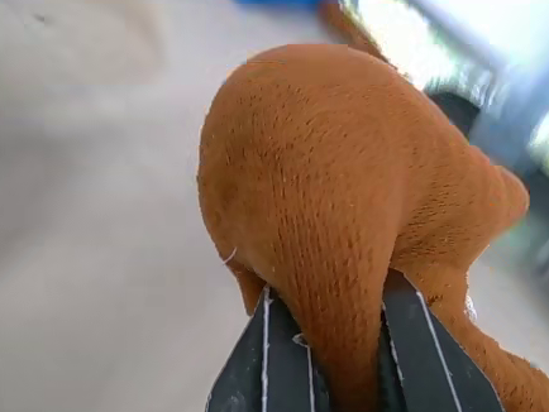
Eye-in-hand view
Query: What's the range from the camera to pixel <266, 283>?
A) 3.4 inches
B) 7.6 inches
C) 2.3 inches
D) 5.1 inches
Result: A) 3.4 inches
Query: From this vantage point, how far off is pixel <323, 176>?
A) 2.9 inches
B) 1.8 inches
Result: A) 2.9 inches
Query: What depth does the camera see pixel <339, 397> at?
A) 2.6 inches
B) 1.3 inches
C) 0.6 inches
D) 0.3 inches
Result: A) 2.6 inches
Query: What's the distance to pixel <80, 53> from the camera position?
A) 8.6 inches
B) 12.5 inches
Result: B) 12.5 inches
